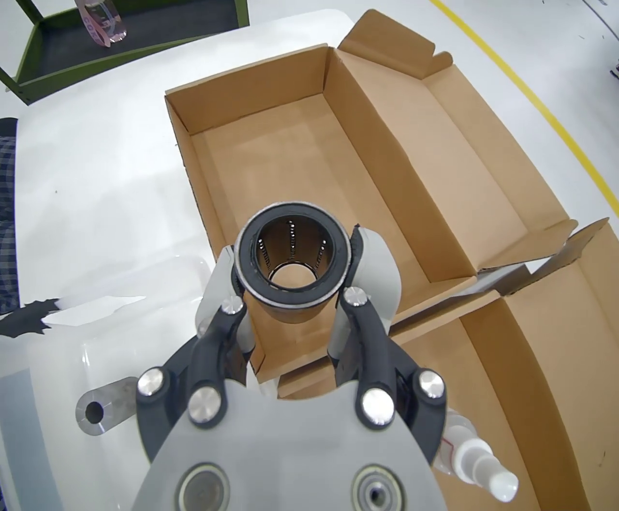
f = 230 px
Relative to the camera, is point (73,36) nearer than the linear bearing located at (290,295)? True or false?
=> False.
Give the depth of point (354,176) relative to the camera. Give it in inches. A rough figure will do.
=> Roughly 12 inches.
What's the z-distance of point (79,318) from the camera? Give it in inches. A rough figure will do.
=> Roughly 8 inches.
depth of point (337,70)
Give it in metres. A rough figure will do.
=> Roughly 0.28 metres.
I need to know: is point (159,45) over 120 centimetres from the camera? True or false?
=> False.
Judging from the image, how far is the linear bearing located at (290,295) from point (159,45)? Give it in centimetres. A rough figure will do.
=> Roughly 78 centimetres.
